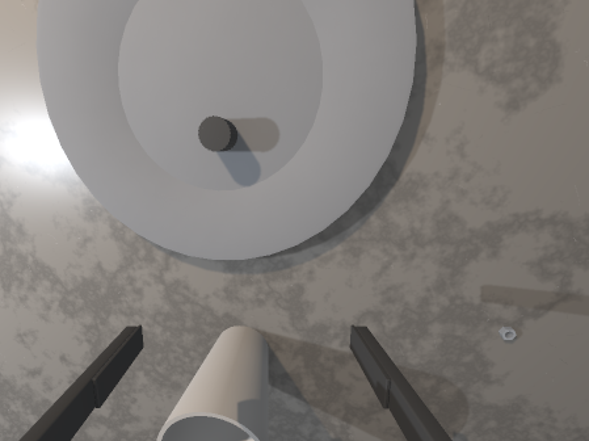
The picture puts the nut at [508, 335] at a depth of 268 millimetres.
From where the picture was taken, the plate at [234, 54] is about 218 millimetres away.
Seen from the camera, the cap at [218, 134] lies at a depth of 205 millimetres.
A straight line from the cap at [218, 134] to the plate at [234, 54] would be 61 millimetres long.
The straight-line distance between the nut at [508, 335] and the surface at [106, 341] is 377 millimetres.
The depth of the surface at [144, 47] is 216 millimetres.
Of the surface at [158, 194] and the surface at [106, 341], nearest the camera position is the surface at [158, 194].
